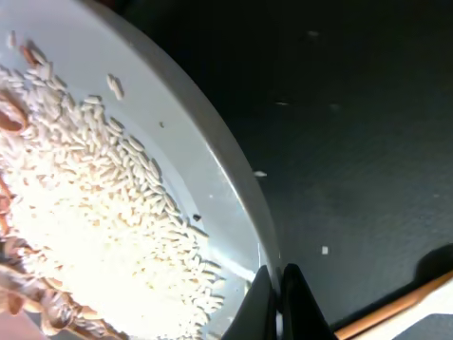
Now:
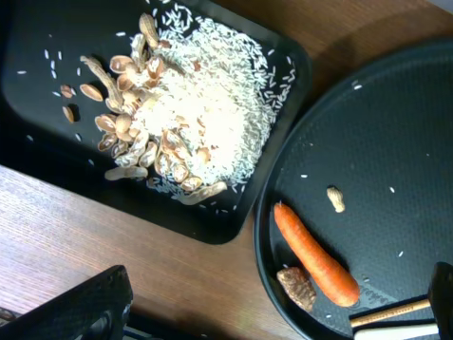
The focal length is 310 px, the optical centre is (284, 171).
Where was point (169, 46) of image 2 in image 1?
out of view
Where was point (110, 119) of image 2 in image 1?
out of view
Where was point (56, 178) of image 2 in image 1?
out of view
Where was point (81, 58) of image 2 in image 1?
out of view
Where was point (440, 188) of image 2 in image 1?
[313, 146]
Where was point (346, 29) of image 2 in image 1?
out of view
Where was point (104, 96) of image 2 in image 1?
out of view
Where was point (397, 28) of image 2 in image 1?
out of view
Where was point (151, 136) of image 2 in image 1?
out of view
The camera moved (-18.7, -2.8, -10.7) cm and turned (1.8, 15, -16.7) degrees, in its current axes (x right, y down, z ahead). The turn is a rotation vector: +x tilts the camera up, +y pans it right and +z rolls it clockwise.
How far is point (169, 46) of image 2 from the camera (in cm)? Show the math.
Match in image 1: out of view, so can't triangulate
Depth ≈ 25.7 cm
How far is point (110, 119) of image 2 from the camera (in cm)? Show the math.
Match in image 1: out of view, so can't triangulate
Depth ≈ 26.3 cm
